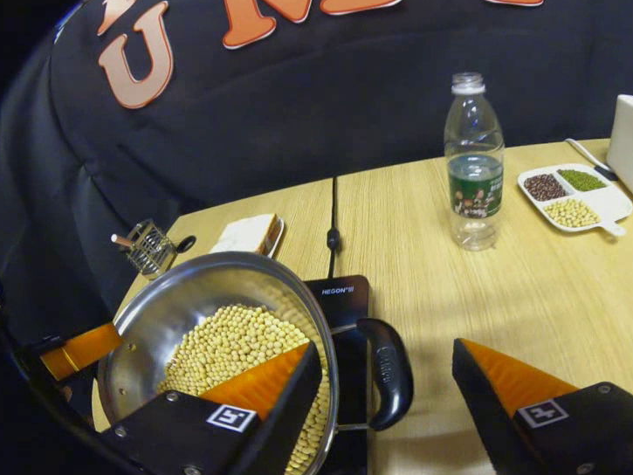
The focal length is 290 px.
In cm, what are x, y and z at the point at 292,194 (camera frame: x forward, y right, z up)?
(52.2, -4.6, 9.1)

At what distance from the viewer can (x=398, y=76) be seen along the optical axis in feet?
1.341

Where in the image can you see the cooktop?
(345, 293)

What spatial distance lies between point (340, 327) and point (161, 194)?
2.051 feet

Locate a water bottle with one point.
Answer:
[472, 159]

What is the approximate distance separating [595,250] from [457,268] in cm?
17.7

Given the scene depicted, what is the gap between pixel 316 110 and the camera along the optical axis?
474 millimetres

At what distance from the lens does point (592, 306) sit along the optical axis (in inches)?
6.35

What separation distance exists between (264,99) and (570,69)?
646 millimetres

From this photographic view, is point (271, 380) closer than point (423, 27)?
Yes

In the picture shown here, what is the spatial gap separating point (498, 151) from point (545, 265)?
15.3cm

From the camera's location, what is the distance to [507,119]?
42.0 cm

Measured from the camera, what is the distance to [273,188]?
0.609m

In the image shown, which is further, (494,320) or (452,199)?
(452,199)

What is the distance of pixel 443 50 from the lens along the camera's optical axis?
355 mm

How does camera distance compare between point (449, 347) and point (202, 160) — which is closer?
point (449, 347)

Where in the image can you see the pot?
(189, 299)

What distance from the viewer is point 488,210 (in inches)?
9.43

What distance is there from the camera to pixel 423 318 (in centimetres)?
24.9

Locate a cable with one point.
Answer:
(333,232)

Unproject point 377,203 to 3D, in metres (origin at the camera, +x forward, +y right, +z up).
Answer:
(0.417, 0.093, 0.060)
